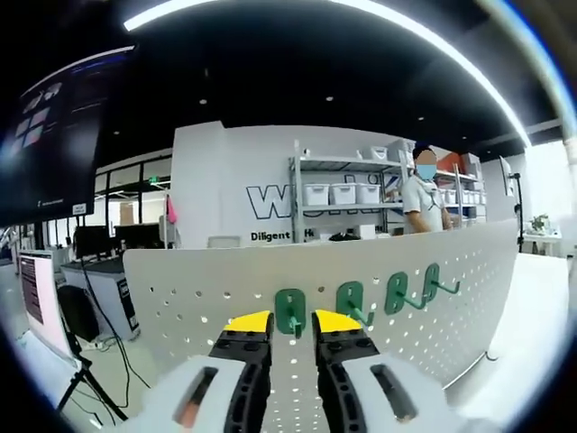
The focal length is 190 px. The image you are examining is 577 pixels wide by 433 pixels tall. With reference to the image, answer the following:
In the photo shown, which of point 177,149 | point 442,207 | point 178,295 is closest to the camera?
point 178,295

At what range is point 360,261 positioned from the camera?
0.15m

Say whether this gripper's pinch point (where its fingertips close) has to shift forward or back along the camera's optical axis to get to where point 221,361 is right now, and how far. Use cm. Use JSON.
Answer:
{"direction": "back", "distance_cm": 6.3}

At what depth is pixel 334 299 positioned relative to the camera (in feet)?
0.49

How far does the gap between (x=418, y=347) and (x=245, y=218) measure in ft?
8.35

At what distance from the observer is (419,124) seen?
7.938 feet

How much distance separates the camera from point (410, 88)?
5.617 ft

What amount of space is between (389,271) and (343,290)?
4.8cm

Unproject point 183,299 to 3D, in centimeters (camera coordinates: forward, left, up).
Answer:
(14.0, 9.4, -6.7)

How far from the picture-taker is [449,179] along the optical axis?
2.69m

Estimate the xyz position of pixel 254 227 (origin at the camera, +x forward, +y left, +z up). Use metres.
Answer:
(2.600, 0.488, -0.072)

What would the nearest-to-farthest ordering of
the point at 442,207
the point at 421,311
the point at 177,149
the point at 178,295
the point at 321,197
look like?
the point at 178,295 → the point at 421,311 → the point at 442,207 → the point at 321,197 → the point at 177,149

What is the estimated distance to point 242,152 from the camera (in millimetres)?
2566

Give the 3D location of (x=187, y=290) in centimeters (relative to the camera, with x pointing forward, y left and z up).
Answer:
(14.0, 8.9, -5.9)

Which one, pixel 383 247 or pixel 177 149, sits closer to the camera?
pixel 383 247

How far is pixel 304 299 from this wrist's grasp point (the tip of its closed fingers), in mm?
30

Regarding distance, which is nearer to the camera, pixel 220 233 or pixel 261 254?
pixel 261 254

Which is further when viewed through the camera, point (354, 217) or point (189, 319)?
point (354, 217)

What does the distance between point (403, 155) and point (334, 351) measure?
2.89m

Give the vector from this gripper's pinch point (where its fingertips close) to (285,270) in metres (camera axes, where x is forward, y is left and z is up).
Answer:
(0.022, 0.001, 0.013)

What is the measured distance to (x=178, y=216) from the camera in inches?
91.18

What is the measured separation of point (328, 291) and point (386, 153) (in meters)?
2.75

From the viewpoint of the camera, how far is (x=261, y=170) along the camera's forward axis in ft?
8.57

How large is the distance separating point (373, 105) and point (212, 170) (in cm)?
249.5

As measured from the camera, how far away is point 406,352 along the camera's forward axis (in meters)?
0.16

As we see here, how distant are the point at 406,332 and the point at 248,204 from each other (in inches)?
100.60

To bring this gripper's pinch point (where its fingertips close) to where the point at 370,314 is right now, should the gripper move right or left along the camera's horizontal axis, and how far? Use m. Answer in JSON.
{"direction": "right", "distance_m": 0.059}
